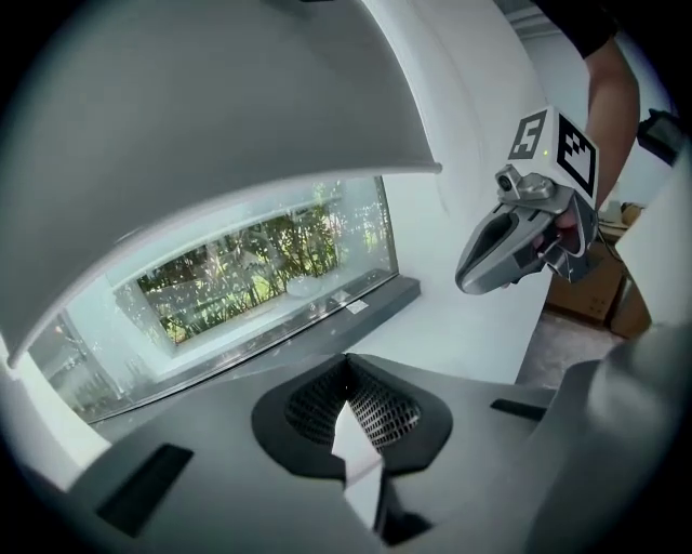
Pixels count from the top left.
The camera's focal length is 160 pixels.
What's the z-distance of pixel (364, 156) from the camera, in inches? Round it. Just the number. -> 6
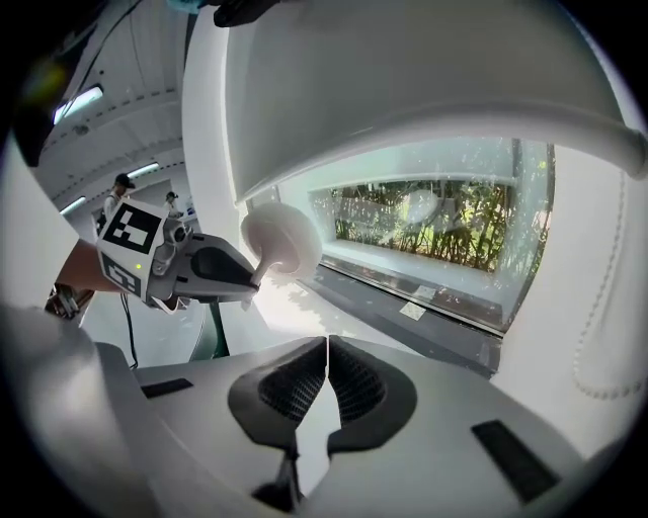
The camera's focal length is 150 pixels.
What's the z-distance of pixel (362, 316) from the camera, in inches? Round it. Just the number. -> 13
